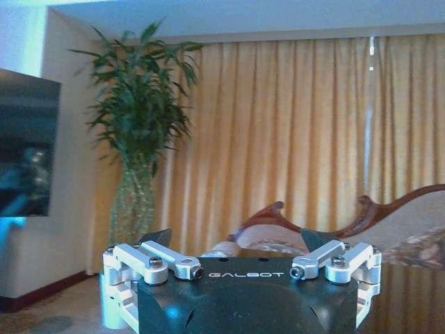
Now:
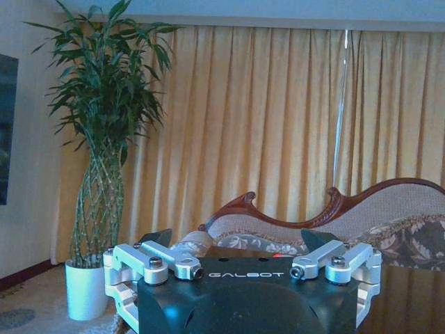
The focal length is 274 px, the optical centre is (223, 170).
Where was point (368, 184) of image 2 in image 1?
[403, 191]
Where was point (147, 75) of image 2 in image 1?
[176, 91]
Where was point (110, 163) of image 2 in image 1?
[142, 176]
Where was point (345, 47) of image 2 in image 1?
[371, 54]
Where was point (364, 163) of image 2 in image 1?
[398, 171]
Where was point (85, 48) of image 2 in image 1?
[119, 69]
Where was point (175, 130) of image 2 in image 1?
[202, 143]
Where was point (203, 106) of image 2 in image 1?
[229, 119]
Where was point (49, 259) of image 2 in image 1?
[85, 270]
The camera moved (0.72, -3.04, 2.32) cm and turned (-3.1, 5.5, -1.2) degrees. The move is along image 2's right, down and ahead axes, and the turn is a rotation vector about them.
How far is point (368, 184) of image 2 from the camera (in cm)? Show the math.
Match in image 1: (403, 191)
Lens distortion: small
Without the rotation = (403, 191) rotated by (3.1, -5.5, 1.2) degrees = (367, 179)
Disparity in y = 179 - 184 = -5 px, too small to triangulate
Estimated depth: about 234.3 cm
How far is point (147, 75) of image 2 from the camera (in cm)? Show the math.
Match in image 1: (176, 91)
Lens distortion: small
Without the rotation = (176, 91) rotated by (3.1, -5.5, 1.2) degrees = (149, 71)
Disparity in y = 71 - 75 = -4 px, too small to triangulate
Estimated depth: about 251.5 cm
